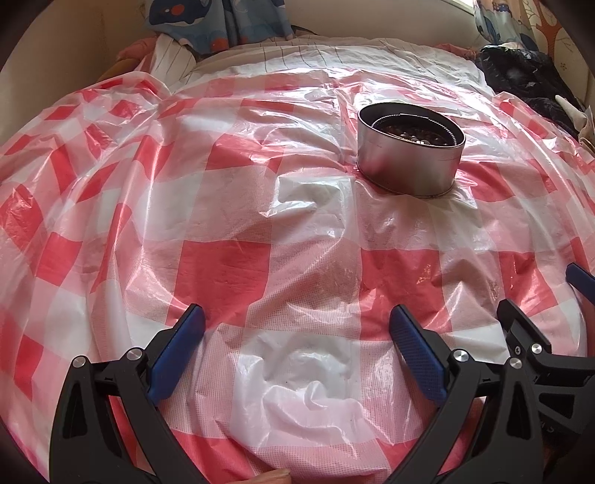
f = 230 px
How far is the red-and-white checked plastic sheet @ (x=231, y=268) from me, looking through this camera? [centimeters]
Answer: 12.1 cm
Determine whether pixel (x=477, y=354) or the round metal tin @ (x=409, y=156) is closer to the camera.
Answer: pixel (x=477, y=354)
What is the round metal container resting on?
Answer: A checked plastic sheet
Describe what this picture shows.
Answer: Black gripper fingers with blue pads reach over a shiny red-and-white checked plastic sheet, with a round silver tin on it and fabric and a black bag-like item in the background.
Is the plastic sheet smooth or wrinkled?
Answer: The plastic sheet is wrinkled.
